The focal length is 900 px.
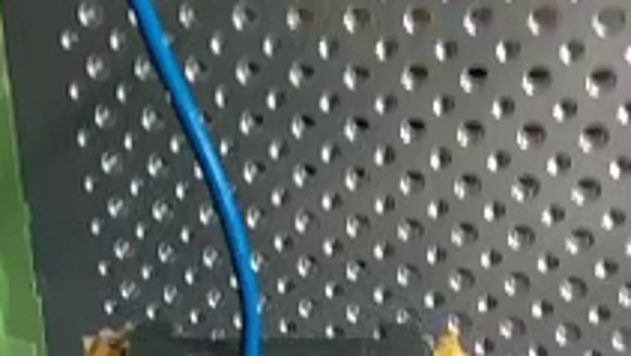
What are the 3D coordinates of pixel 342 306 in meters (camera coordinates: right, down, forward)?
(0.011, 0.052, 0.364)

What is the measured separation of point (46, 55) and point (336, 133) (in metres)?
0.12

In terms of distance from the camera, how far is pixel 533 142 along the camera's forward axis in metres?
0.32

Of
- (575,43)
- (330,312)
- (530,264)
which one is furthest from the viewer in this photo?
(330,312)

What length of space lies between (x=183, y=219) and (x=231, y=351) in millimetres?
247

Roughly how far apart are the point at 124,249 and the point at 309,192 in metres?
0.09

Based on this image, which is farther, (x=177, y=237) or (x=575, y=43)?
(x=177, y=237)

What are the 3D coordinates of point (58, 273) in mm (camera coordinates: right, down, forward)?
(-113, 42, 389)

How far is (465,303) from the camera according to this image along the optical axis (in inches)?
13.81

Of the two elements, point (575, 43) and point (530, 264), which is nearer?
point (575, 43)

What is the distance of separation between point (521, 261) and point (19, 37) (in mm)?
209

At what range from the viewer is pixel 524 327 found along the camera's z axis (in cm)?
35.0

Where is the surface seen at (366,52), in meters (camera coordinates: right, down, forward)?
(0.017, -0.043, 0.320)

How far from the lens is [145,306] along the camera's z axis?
1.265ft

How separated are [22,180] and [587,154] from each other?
0.731ft

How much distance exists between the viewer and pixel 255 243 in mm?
361

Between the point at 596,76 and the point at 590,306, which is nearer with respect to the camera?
the point at 596,76

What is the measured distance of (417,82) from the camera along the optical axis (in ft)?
1.06

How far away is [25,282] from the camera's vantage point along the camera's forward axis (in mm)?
394

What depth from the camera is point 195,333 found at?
38.5cm

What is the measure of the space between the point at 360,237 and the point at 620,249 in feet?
0.31

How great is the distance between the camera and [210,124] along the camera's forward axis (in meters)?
0.34

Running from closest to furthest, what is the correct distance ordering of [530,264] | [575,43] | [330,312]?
1. [575,43]
2. [530,264]
3. [330,312]
